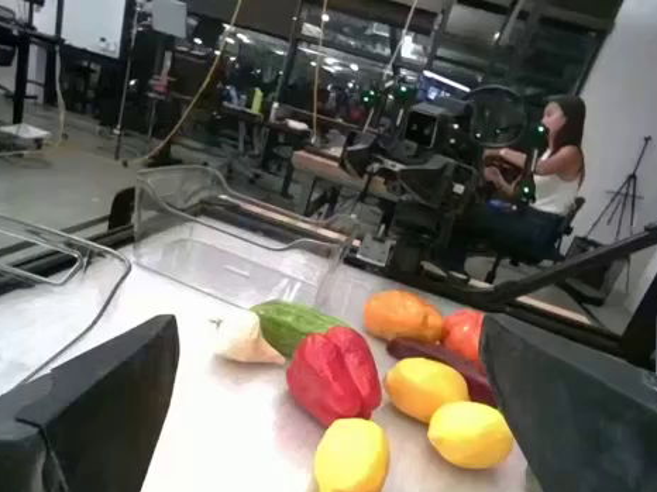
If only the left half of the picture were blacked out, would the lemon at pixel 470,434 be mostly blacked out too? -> no
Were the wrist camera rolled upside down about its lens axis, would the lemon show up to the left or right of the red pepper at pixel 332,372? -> left
